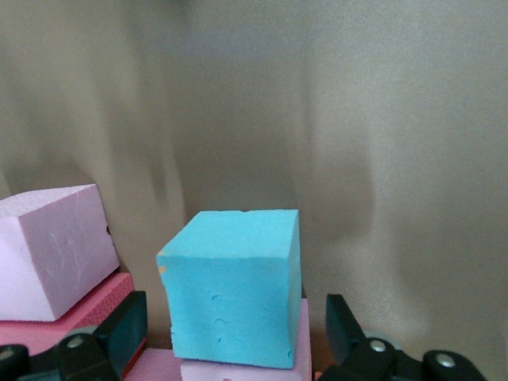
(1) How far apart are the fingertips and the blue block, in cm?
Solution: 3.4 centimetres
